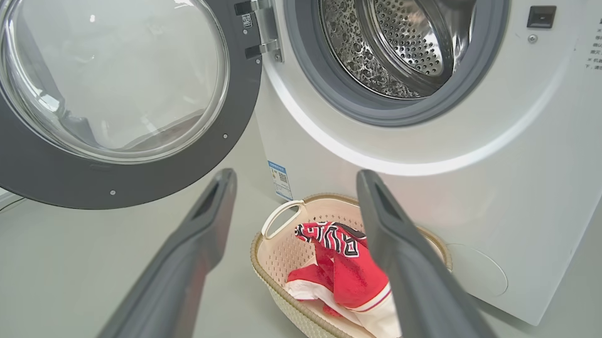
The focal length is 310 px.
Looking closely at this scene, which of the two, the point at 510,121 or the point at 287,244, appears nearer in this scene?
the point at 510,121

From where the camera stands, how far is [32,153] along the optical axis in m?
0.355

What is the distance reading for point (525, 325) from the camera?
0.484 meters

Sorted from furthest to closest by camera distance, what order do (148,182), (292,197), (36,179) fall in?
(292,197)
(148,182)
(36,179)

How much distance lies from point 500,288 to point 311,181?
35.1 centimetres

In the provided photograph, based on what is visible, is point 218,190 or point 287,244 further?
point 287,244

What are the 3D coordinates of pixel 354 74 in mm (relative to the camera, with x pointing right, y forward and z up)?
(94, 548, 169)

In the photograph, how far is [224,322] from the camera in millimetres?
551

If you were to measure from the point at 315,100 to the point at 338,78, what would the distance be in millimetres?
54

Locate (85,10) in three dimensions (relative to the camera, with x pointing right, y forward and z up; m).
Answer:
(-0.247, 0.325, 0.182)

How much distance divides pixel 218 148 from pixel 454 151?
14.03 inches

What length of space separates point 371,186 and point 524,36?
31.1cm

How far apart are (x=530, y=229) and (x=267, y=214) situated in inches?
20.97

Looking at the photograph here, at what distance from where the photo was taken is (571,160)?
31.2cm

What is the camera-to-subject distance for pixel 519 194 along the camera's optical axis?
14.41 inches

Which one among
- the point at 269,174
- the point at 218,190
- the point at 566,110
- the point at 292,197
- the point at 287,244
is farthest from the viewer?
the point at 269,174

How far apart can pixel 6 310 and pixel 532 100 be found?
992mm

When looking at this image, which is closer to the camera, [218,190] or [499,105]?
[218,190]

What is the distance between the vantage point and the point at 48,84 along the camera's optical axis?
32.6cm

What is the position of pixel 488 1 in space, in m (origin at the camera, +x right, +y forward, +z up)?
(0.181, 0.294, 0.162)

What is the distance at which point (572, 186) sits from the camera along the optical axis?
0.323m

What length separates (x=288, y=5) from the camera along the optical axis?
1.531 feet

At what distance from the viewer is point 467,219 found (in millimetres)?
433
